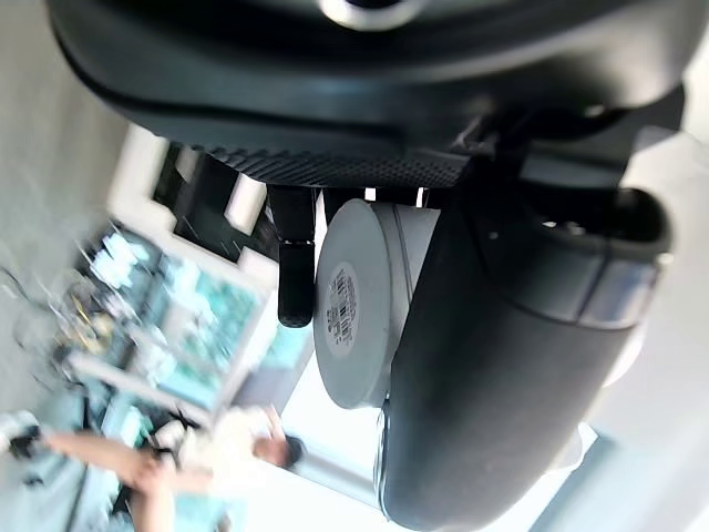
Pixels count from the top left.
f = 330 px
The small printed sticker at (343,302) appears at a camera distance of 4 in.
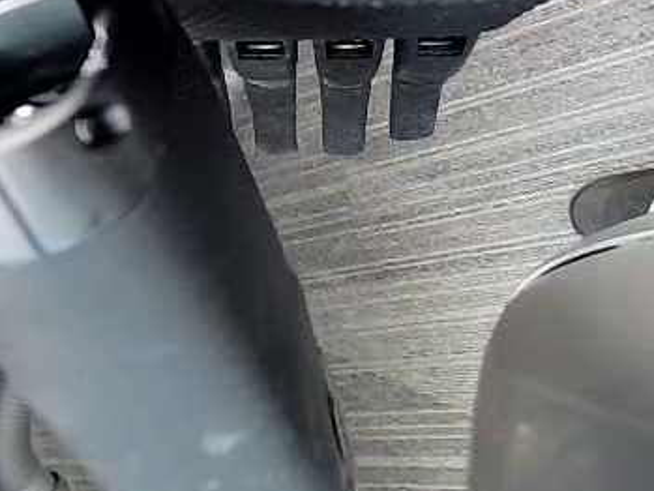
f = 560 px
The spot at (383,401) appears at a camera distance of 27 in.
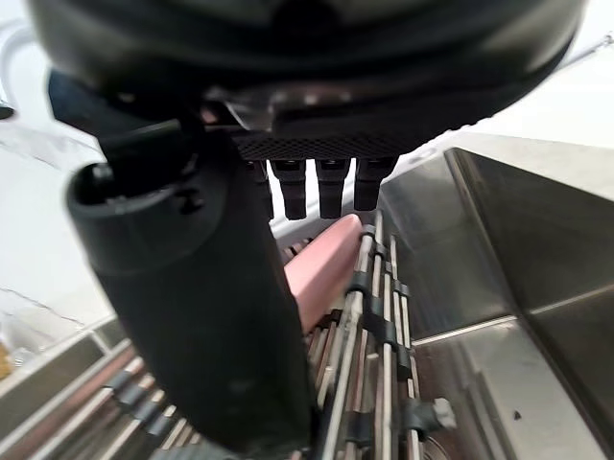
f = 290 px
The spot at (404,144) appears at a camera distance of 3 in.
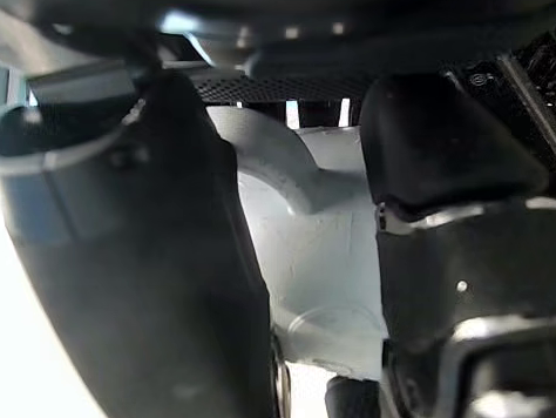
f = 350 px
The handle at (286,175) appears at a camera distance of 3 in.
